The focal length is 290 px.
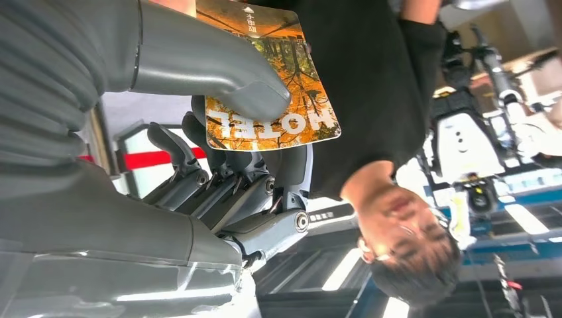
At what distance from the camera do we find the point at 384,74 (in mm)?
583

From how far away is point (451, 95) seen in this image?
1605 mm
